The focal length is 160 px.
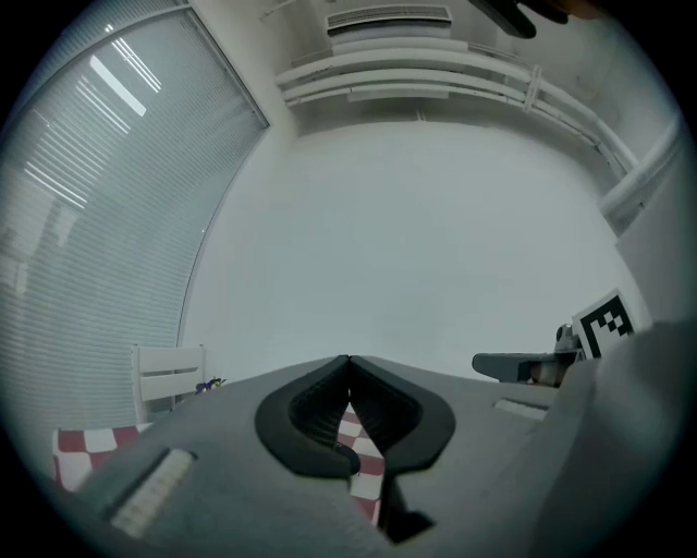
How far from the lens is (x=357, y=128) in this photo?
1.020 metres

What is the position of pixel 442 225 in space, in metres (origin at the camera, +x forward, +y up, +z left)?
(0.674, 0.241, -0.433)

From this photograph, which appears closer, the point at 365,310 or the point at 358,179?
the point at 365,310

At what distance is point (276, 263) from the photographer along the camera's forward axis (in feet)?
2.668

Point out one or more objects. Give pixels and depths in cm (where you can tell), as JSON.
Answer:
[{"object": "plain white wall", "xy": [414, 241], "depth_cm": 68.5}, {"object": "red-and-white checked desk", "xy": [86, 450]}, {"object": "white chair", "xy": [167, 378]}]

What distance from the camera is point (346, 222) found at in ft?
2.574

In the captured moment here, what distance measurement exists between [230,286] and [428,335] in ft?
3.348

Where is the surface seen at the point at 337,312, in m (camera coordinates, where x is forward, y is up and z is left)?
(0.678, -0.146, 0.046)

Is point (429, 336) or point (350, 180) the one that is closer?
point (429, 336)

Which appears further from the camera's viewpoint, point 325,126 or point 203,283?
point 325,126

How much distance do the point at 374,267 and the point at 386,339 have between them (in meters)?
0.299

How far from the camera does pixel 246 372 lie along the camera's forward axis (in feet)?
2.271

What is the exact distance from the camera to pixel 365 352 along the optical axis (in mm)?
608

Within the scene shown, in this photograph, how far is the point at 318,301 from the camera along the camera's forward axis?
708 millimetres

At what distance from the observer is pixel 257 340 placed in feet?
2.375

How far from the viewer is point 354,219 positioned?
78.0 centimetres

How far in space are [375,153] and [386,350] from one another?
43.74 inches

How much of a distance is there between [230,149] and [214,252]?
582mm
